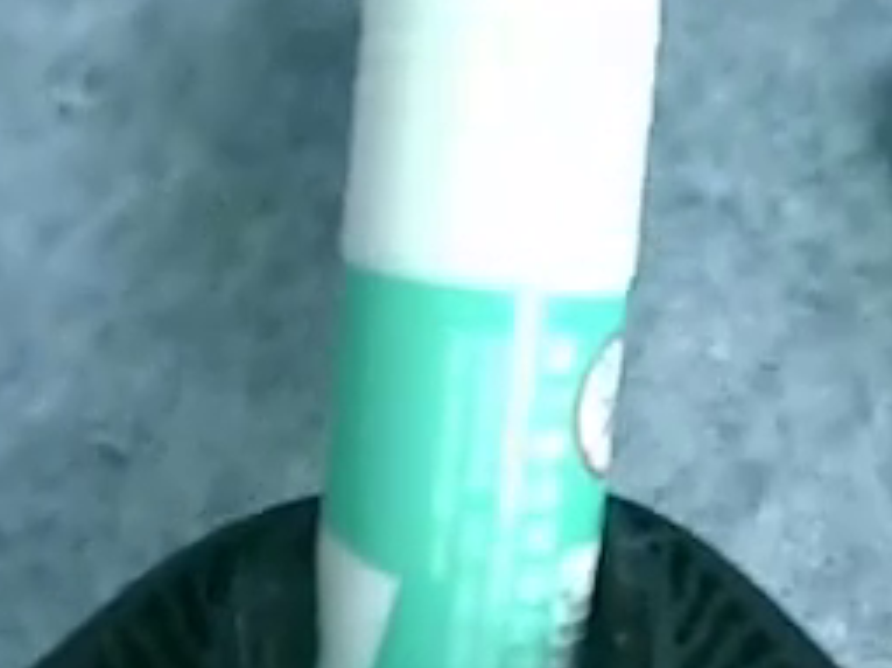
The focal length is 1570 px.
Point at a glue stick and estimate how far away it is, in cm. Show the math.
Location: (505, 78)
Endpoints: (326, 499), (601, 526)
Size in pixels = sqrt((601 - 326)**2 + (526 - 499)**2) = 276 px
Real size ~ 2.0 cm
Depth = focal length * real size / size in pixels = 1570 * 2.0 / 276 = 11.4 cm
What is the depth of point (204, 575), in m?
0.11
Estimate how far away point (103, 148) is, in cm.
12.9
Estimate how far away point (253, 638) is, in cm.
10.8
